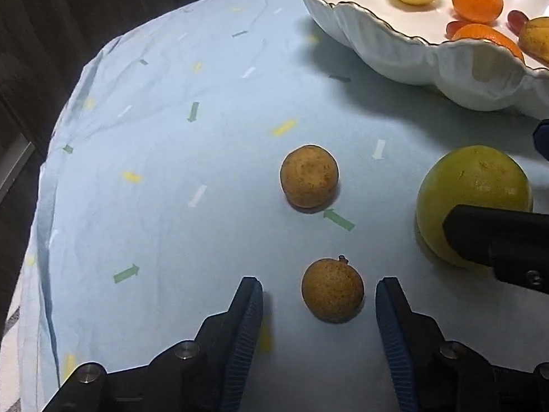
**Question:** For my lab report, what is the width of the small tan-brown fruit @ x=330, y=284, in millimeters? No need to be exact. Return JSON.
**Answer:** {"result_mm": 21}

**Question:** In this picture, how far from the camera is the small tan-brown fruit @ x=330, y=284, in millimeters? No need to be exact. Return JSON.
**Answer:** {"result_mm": 114}

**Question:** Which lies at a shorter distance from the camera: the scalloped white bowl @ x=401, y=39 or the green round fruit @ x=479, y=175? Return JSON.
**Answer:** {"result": "green round fruit"}

